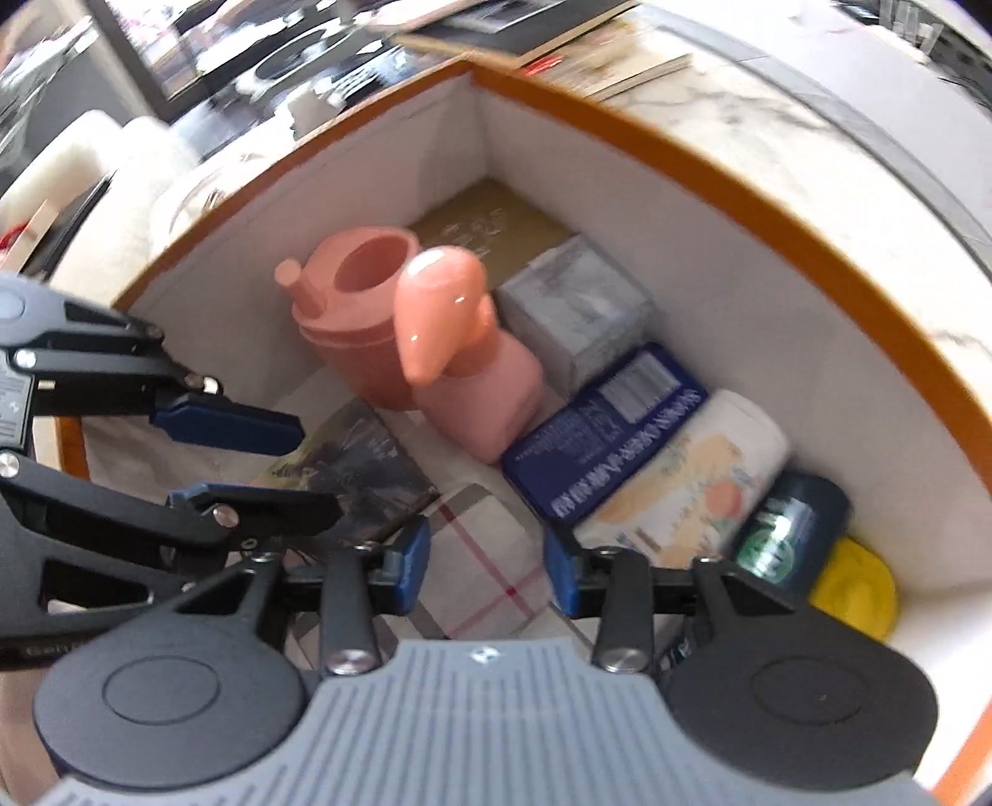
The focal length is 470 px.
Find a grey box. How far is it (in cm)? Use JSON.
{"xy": [576, 316], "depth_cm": 17.4}
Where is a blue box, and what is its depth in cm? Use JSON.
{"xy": [601, 434], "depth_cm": 18.5}
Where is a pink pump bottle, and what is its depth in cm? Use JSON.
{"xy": [470, 385], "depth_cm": 15.4}
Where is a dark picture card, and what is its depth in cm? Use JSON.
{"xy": [359, 465], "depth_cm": 18.6}
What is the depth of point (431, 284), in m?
0.118
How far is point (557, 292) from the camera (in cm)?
17.8
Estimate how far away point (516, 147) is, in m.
0.168
